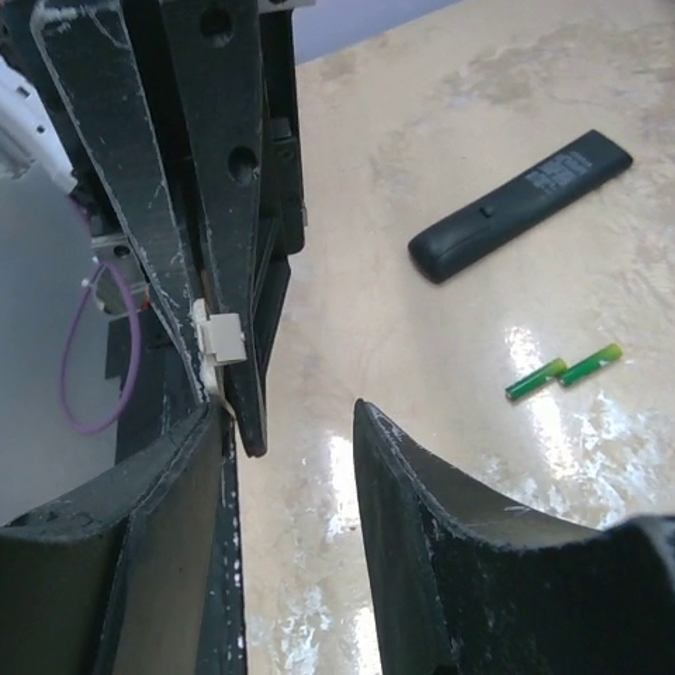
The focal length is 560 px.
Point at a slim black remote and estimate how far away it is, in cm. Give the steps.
Pixel: (519, 204)
Edge pixels: (417, 265), (617, 144)
Size in pixels = √((617 - 417)² + (265 - 144)²) = 234 px
Actual size ≈ 18.4 cm
Depth = focal length × actual size / size in pixels = 560 × 18.4 / 234 = 44.0 cm
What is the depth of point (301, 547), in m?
0.391
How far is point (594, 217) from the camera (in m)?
0.429
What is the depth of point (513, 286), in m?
0.426
